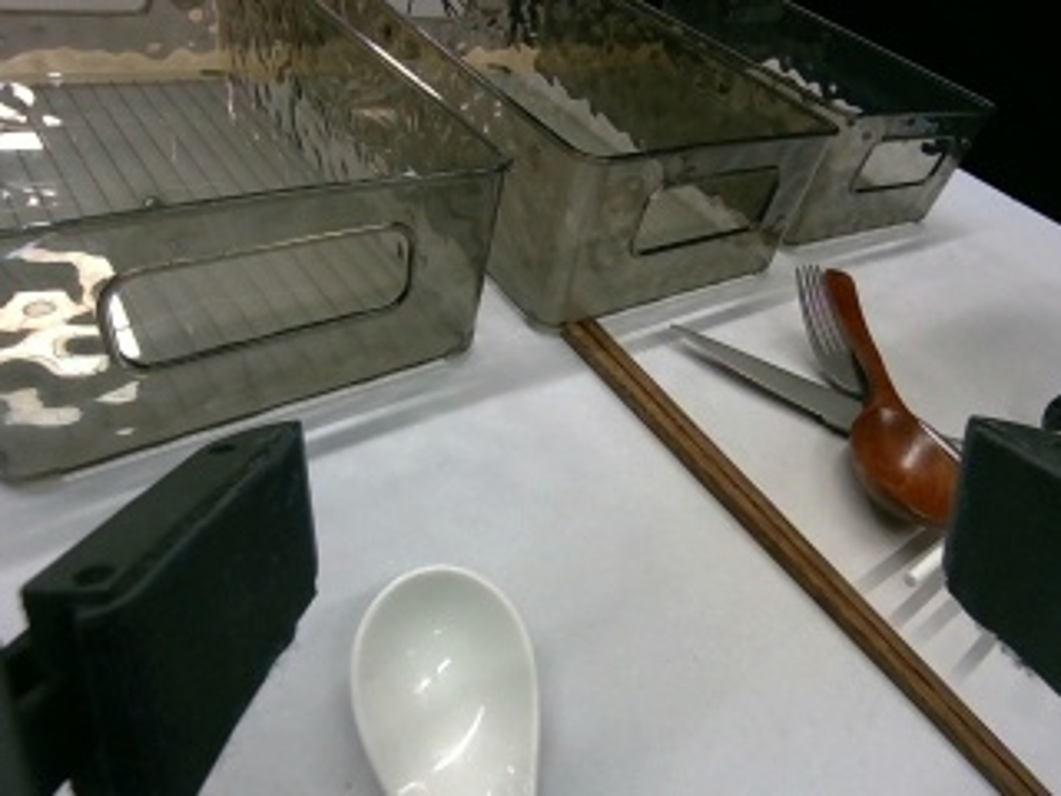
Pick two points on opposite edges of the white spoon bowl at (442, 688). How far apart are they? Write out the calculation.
Physical size ≈ 4.2 cm
Opposite edges: (353, 681), (535, 681)
Size in the image = 535 - 353 = 182 px
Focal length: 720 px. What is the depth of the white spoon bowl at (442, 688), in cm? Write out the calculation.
Depth = focal length * physical size / size in the image = 720 * 4.2 / 182 = 16.6 cm
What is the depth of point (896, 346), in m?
0.348
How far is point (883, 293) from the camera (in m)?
0.385
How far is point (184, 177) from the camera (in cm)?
31.0
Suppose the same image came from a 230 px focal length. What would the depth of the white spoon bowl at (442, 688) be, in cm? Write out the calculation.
Depth = focal length * physical size / size in the image = 230 * 4.2 / 182 = 5.3 cm
